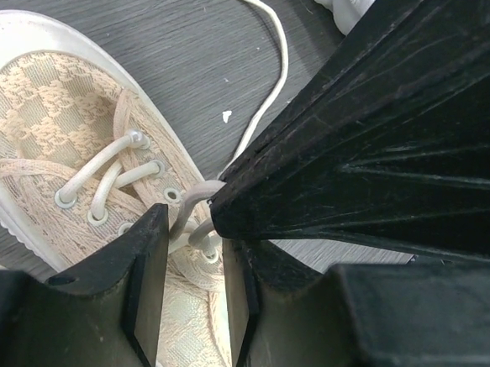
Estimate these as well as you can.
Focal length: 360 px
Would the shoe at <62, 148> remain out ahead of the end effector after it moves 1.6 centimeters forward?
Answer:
Yep.
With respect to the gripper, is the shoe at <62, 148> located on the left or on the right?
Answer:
Left.
